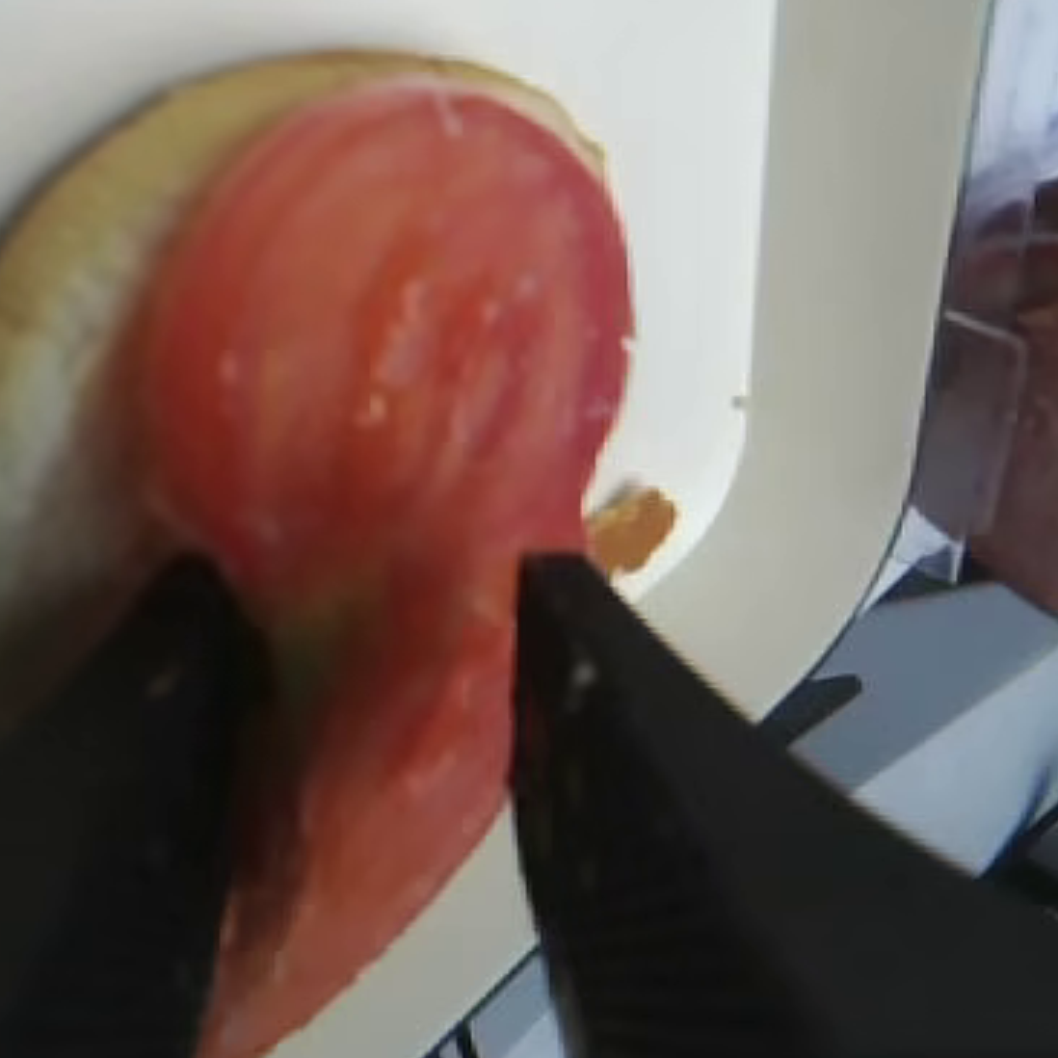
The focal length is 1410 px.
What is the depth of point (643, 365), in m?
0.196
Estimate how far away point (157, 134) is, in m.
0.115
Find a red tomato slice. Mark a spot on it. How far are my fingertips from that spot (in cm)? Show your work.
Where the fingertips would meet: pixel (385, 655), depth ≈ 12.1 cm
Red tomato slice: pixel (391, 316), depth ≈ 11.1 cm
Ahead = object depth - fingertip depth = 11.1 - 12.1 = -1.0 cm
Right of the fingertips ≈ 0.0 cm
Down from the fingertips ≈ -2.9 cm
Total distance = √(ahead² + right² + down²) = √((-1.0)² + 0.0² + (-2.9)²) = 3.1 cm
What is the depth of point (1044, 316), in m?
0.209
